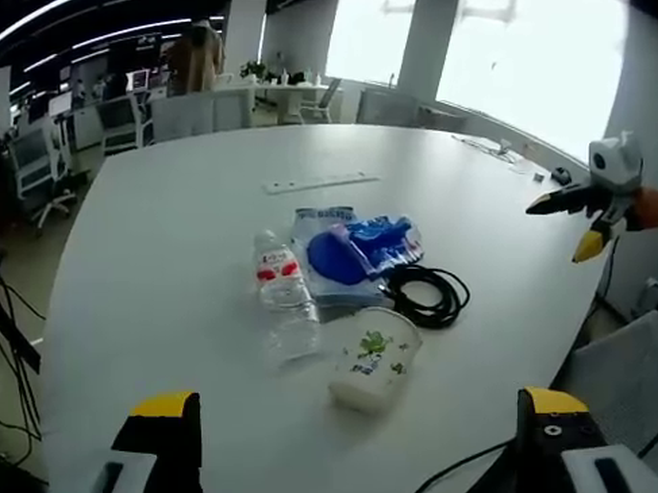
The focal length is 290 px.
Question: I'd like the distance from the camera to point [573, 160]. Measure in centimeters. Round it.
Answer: About 160cm.

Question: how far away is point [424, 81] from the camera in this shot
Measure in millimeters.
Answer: About 2627mm.

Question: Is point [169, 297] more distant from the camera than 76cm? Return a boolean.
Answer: False

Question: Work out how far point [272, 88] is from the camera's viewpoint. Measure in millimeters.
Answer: About 2971mm.

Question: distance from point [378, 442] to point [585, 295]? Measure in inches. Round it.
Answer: About 21in.

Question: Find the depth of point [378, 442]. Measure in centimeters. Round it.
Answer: About 21cm.

